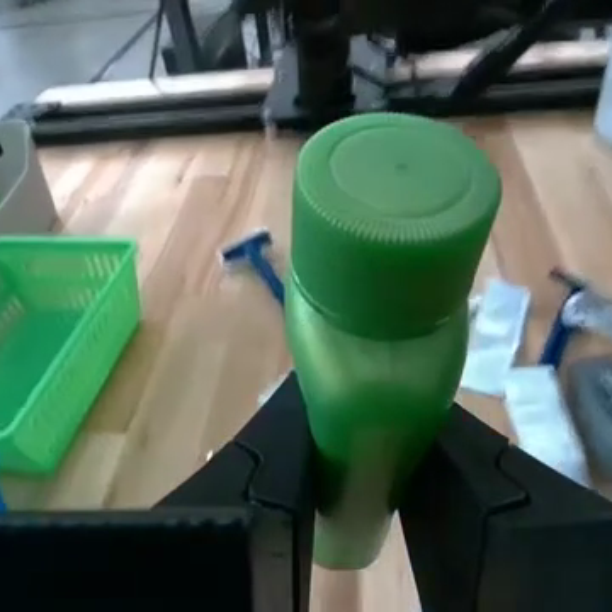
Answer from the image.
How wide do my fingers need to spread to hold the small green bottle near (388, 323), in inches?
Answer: 0.9 inches
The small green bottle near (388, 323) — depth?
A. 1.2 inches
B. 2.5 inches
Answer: B.
